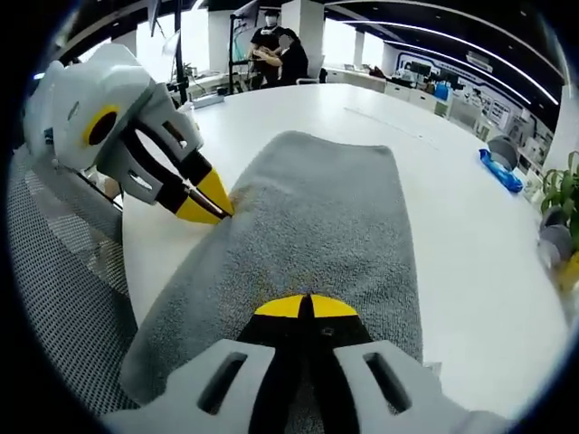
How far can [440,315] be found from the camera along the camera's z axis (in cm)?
10.6

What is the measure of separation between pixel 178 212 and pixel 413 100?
280.3 centimetres

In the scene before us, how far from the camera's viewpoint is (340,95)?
2.144ft

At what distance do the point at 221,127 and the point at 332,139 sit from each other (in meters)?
0.233

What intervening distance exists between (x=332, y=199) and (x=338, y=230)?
3.8 centimetres

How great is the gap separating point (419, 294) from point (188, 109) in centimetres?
75.7

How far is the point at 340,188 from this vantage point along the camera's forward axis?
0.195 meters

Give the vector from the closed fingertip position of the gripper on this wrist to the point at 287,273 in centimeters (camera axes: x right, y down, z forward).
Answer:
(-2.0, -1.1, 0.1)

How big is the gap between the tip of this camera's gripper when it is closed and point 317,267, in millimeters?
16

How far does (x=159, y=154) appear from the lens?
0.283m

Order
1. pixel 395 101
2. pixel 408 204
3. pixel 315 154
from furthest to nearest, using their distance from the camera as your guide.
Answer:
pixel 395 101, pixel 315 154, pixel 408 204

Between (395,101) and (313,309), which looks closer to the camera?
(313,309)

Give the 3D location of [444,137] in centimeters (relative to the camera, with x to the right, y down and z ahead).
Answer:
(43.6, -22.0, 42.4)

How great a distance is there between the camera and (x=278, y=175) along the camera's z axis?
0.209 metres

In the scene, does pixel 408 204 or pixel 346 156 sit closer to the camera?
pixel 408 204

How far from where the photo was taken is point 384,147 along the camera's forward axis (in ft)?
0.931

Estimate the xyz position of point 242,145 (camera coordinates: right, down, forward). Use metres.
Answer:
(-0.093, -0.106, 0.287)

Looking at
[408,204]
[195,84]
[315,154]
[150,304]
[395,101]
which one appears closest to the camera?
[150,304]

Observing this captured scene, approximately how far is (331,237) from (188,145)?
0.135 metres

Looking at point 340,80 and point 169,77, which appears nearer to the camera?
point 169,77

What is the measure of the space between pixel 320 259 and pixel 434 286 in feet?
0.343

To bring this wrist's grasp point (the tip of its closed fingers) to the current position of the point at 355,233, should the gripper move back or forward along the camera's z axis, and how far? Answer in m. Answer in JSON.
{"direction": "forward", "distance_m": 0.025}

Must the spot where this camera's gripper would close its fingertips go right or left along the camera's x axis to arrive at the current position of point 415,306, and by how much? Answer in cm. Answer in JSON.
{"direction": "right", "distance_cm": 7.2}

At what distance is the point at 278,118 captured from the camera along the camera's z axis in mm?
386

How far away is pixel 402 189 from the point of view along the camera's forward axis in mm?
207

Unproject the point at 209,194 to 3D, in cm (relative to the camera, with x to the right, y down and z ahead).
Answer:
(-7.6, -1.3, 14.6)

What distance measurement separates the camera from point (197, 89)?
1584 millimetres
